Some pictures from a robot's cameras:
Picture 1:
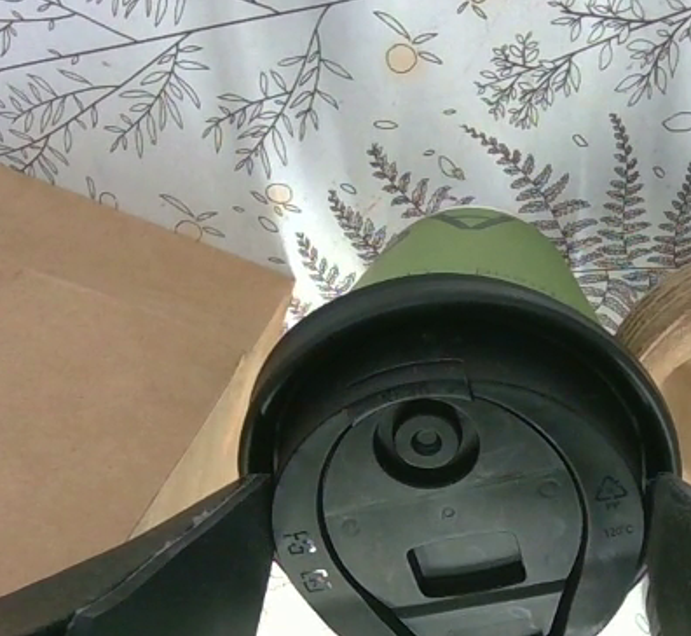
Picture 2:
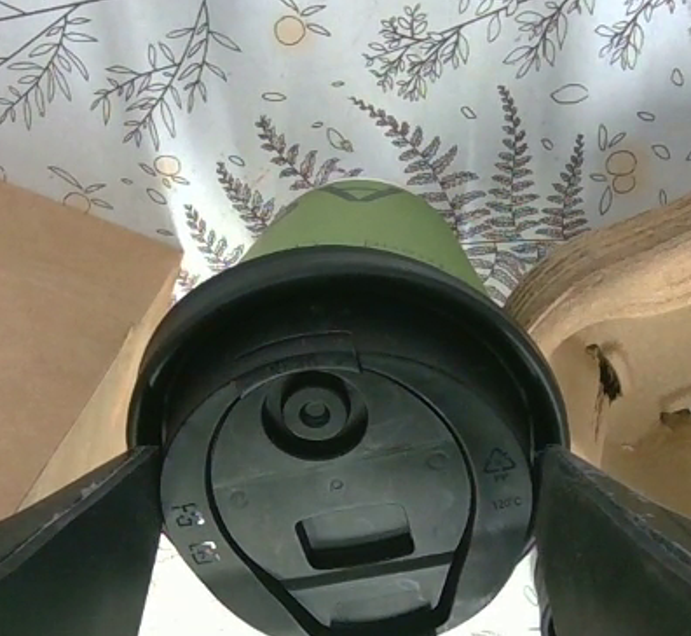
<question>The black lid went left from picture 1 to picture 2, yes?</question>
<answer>yes</answer>
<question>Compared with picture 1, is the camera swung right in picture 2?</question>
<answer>yes</answer>
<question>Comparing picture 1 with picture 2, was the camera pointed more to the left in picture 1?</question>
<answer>yes</answer>
